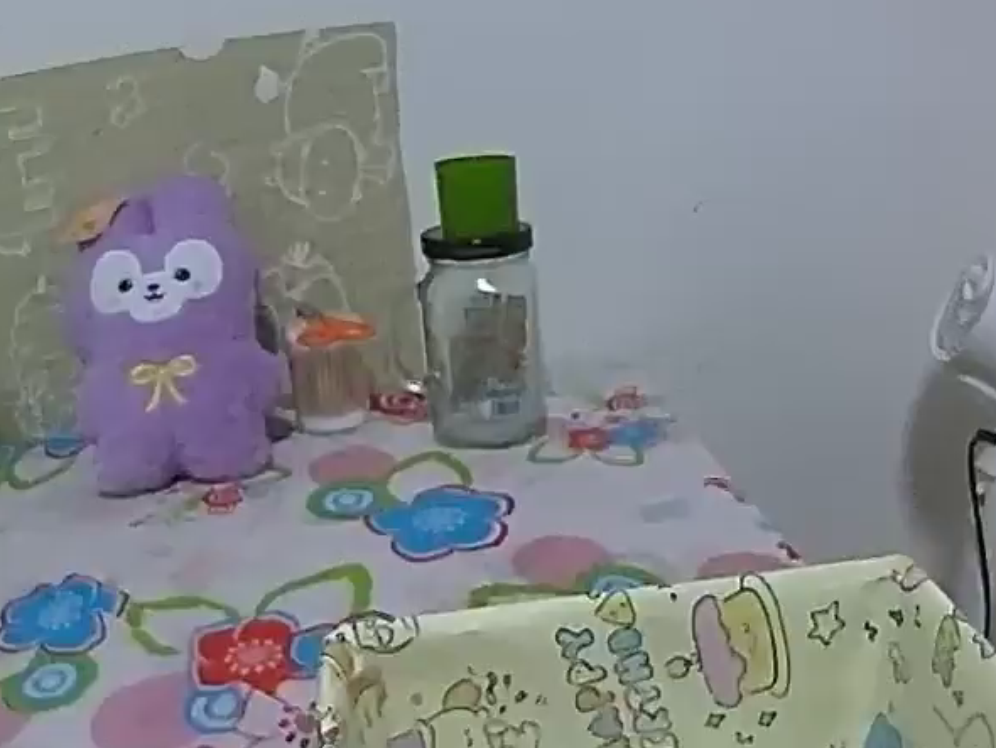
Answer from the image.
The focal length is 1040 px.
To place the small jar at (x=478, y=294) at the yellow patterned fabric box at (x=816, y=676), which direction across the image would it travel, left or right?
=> right
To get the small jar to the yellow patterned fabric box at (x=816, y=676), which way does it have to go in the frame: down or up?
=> down
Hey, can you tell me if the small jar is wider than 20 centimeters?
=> No.
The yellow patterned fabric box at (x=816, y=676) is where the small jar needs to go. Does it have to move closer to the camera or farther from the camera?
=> closer
